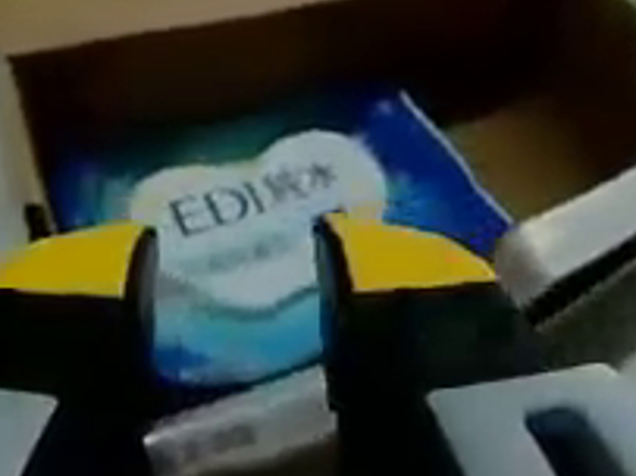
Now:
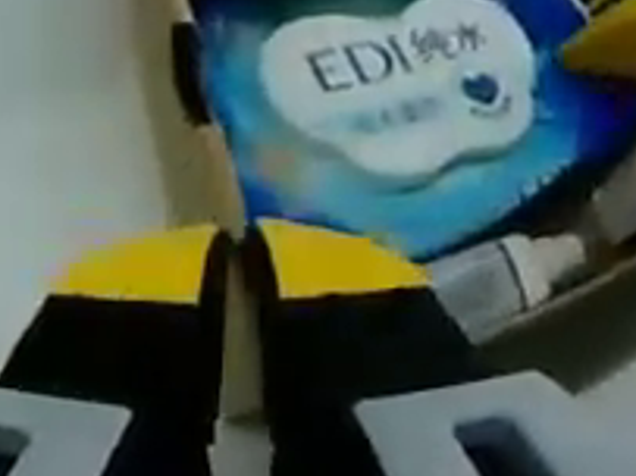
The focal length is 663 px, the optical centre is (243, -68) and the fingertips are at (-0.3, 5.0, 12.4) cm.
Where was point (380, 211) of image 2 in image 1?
[233, 337]
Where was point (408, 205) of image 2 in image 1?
[258, 331]
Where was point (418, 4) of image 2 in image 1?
[276, 147]
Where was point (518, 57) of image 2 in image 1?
[370, 190]
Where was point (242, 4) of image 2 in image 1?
[112, 157]
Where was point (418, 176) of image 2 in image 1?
[265, 307]
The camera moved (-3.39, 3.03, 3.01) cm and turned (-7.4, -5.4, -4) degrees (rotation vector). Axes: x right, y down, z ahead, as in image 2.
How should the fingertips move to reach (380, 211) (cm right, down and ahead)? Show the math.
Match in image 1: (233, 337)
Lens distortion: too large to triangulate
Depth ≈ 18.6 cm
Right of the camera ≈ 4.2 cm
Down from the camera ≈ 8.5 cm
From the fingertips = (right, down, depth) - fingertips = (4.2, 8.5, 18.6) - (-0.3, 5.0, 12.4) = (4.5, 3.5, 6.2) cm
Would the fingertips close on that exact spot? no
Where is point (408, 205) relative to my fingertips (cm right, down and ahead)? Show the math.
Match in image 1: (258, 331)
Lens distortion: too large to triangulate
Depth ≈ 18.9 cm
Right of the camera ≈ 5.1 cm
Down from the camera ≈ 8.5 cm
From the fingertips = (right, down, depth) - fingertips = (5.1, 8.5, 18.9) - (-0.3, 5.0, 12.4) = (5.4, 3.5, 6.5) cm
Would the fingertips close on that exact spot? no
